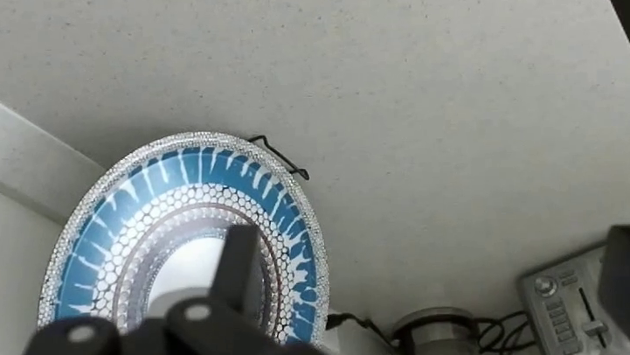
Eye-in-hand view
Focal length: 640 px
With the point at <512, 35> set to zero depth, the point at <421, 198> sits at 8.4 inches.
Of the two, the point at <400, 163> and the point at <529, 34>, the one nearest the camera is the point at <529, 34>.
Measured from the camera, the point at <467, 354> is 47.3 inches away.
Measured from the camera, the point at <238, 307> is 5.0 inches away.
From the viewpoint of this photo, the point at <474, 51> is 29.3 inches away.
